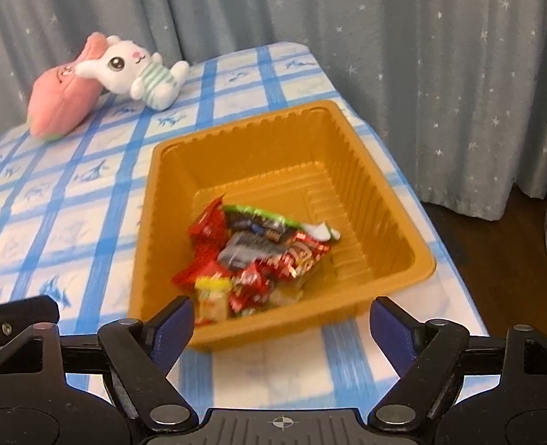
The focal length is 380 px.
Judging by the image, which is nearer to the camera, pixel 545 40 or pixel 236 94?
pixel 236 94

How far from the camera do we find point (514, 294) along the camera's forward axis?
101.9 cm

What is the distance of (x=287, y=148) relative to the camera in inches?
16.92

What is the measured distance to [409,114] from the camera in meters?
1.05

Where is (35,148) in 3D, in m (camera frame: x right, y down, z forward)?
(-0.483, -0.146, 0.665)

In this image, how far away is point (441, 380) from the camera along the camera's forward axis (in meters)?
0.07

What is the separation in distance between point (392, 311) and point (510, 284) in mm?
1191

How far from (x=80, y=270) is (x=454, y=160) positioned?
112.8 cm

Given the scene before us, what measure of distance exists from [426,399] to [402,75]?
3.390 ft

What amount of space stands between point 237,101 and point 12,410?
0.59 m

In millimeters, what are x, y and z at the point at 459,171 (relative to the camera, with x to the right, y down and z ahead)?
(614, -164, 1168)

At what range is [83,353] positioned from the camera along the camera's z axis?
0.262 ft

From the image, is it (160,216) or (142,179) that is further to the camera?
(142,179)

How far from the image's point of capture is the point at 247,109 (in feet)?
1.85

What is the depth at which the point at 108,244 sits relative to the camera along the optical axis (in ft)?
1.34

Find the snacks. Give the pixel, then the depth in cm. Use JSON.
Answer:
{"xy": [255, 262], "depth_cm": 29.2}

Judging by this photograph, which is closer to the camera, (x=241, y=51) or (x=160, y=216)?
(x=160, y=216)

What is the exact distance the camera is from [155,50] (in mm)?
776
